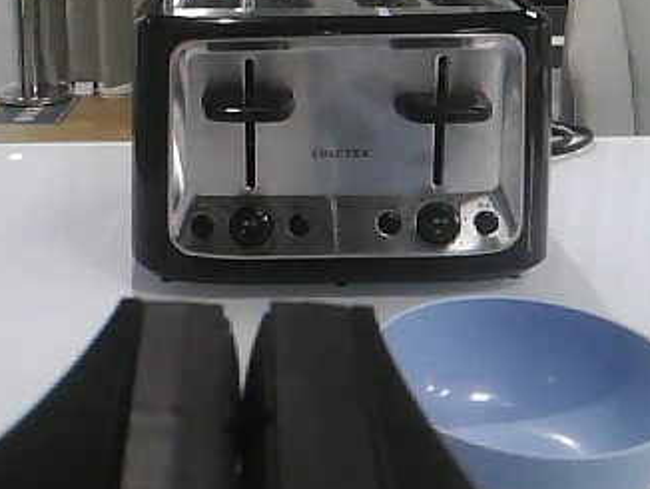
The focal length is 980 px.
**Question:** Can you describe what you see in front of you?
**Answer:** A black and silver toaster with two levers and a row of knobs and buttons stands on a white surface. A blue bowl sits in front of it to the right, and my dark gripper fingers are at the bottom of the view. Behind the table there are some pale furnishings and a metal post.

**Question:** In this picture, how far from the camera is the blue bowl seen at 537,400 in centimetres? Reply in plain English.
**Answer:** Roughly 48.8 cm.

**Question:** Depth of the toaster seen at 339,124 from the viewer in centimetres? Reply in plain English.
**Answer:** I'd estimate 59.1 cm.

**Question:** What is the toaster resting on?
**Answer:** The toaster is on a white tabletop.

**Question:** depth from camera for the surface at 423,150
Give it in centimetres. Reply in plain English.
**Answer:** I'd estimate 60.1 cm.

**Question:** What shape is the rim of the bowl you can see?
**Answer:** The bowl's rim is round.

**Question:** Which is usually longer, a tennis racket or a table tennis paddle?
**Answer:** A tennis racket

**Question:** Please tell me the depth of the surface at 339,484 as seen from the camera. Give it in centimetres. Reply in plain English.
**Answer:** I'd say 8.5 cm.

